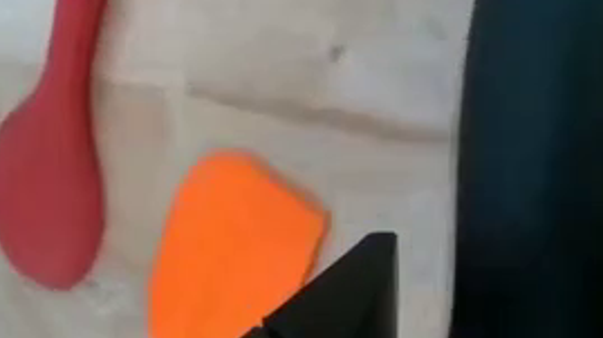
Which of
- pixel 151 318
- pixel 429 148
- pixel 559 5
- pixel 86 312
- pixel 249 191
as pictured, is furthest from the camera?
pixel 86 312

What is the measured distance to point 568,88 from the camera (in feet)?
0.25

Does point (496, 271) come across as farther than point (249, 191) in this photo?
No

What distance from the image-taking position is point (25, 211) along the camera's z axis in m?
0.21

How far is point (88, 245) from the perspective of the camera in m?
0.20

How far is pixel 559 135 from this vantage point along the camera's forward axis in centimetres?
7.8

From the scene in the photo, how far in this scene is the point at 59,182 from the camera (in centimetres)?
19.8

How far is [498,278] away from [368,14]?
0.06 meters

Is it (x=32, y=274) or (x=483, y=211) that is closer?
(x=483, y=211)

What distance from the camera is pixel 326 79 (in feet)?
0.44

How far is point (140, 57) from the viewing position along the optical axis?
170 millimetres

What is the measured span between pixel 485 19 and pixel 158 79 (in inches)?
3.93

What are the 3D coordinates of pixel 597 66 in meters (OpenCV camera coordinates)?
(0.033, -0.011, 0.076)

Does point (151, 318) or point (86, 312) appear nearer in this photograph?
point (151, 318)

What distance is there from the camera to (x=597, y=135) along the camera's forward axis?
0.08 meters

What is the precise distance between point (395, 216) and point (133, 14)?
3.04 inches

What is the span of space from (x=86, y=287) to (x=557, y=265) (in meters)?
0.16

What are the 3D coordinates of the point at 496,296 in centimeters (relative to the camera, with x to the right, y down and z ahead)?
(2.4, 1.6, 8.7)

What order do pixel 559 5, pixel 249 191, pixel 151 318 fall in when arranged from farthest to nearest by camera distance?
pixel 151 318, pixel 249 191, pixel 559 5

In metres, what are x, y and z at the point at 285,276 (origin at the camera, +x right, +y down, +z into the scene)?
(-0.003, 0.022, 0.153)

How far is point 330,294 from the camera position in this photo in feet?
0.28

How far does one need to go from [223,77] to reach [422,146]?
49 mm
